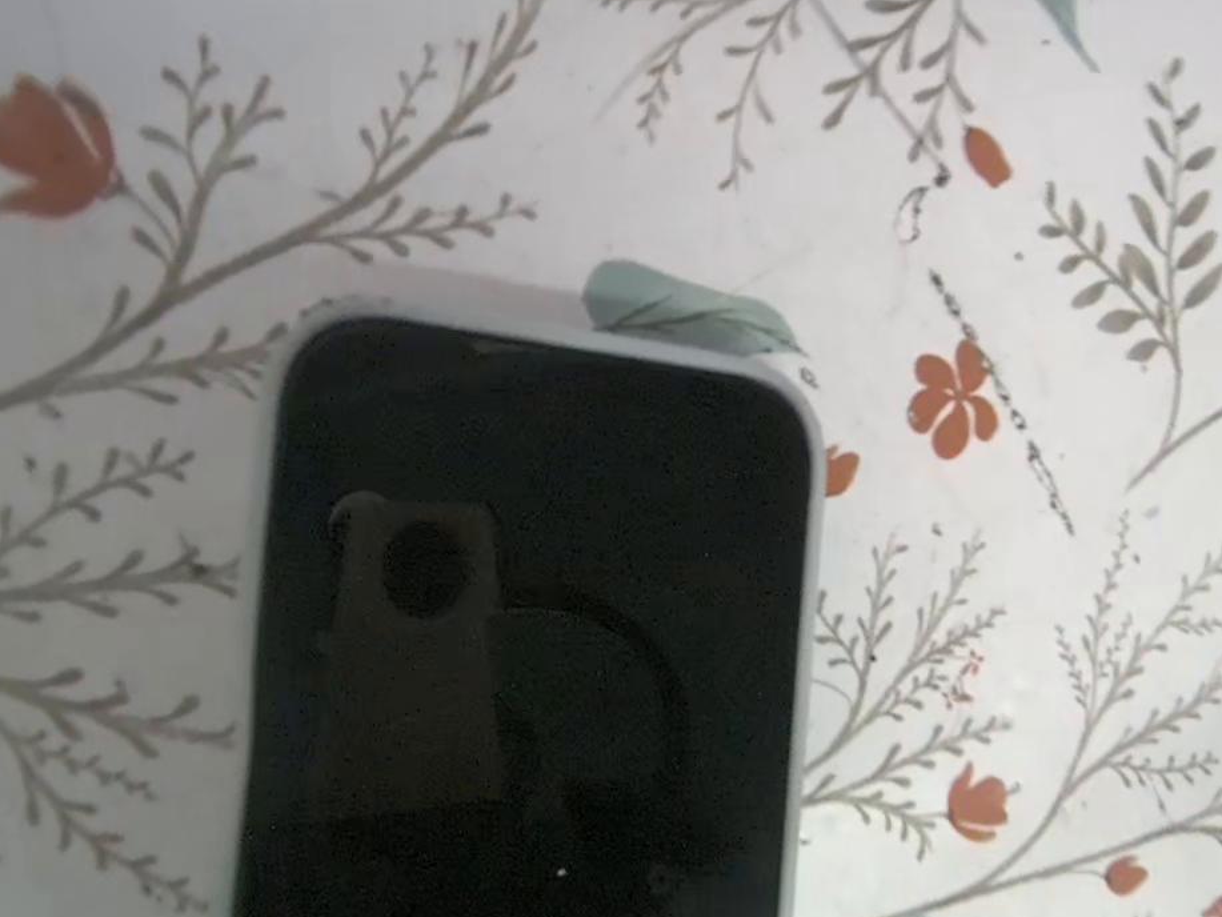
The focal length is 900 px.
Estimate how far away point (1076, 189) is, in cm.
13.9
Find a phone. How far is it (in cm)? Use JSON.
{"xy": [521, 804], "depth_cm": 11.2}
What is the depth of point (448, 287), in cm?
11.5
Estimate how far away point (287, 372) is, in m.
0.10
